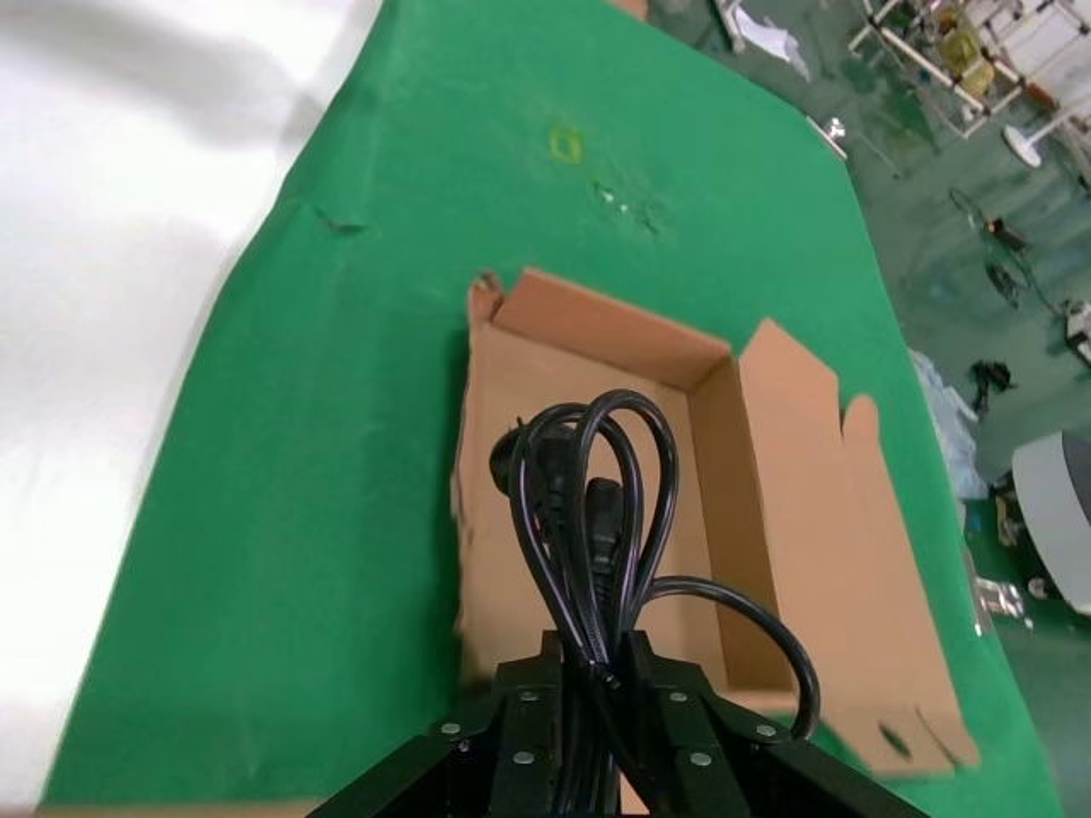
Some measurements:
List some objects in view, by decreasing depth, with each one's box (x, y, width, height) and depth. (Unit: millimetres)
- clear plastic bag: [910, 349, 79, 150], 2360 mm
- open cardboard box: [453, 271, 525, 503], 461 mm

